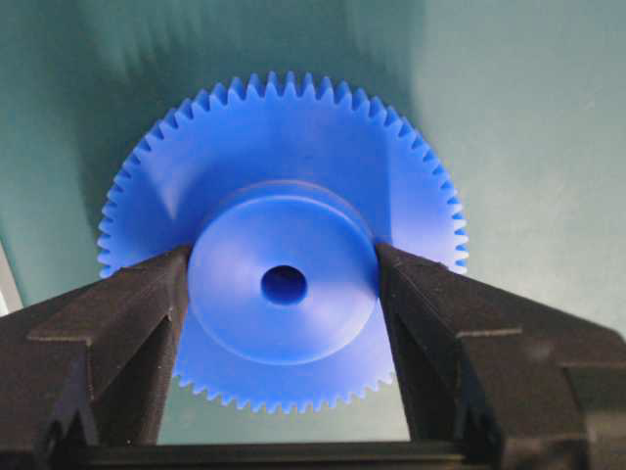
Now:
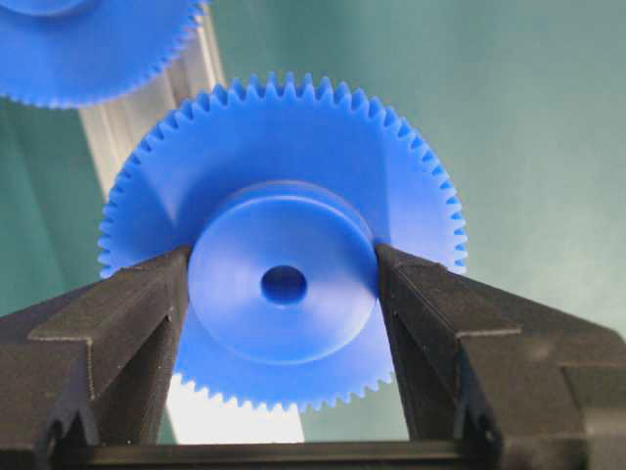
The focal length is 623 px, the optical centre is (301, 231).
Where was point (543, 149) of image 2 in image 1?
[484, 170]
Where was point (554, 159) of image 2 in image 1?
[500, 186]
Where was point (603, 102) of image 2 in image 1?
[590, 98]
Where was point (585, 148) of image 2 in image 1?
[552, 171]
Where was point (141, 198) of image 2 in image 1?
moved
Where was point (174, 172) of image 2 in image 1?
moved
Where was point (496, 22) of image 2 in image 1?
out of view
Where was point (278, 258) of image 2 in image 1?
moved
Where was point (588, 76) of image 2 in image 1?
[569, 54]
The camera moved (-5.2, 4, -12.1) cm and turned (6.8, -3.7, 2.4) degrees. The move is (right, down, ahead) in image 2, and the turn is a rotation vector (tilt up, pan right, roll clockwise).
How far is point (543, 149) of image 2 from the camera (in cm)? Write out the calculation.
Same point in image 1: (484, 170)
Lens distortion: small
Without the rotation = (484, 170) rotated by (-6.8, 3.7, -2.4) degrees = (526, 235)
Disparity in y = 235 - 149 = 86 px
Pixels from centre = 235 - 231 = 4 px
Depth = (focal length × move down - pixels from centre × move ahead) / disparity = (623 × 4 - 4 × (-12.1)) / 86 = (2492 - (-48.4)) / 86 = 2540.4 / 86 = 29.5 cm
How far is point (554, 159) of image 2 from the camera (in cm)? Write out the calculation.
Same point in image 1: (500, 186)
Lens distortion: small
Without the rotation = (500, 186) rotated by (-6.8, 3.7, -2.4) degrees = (544, 251)
Disparity in y = 251 - 159 = 92 px
Pixels from centre = 251 - 231 = 20 px
Depth = (focal length × move down - pixels from centre × move ahead) / disparity = (623 × 4 - 20 × (-12.1)) / 92 = (2492 - (-242)) / 92 = 2734 / 92 = 29.7 cm
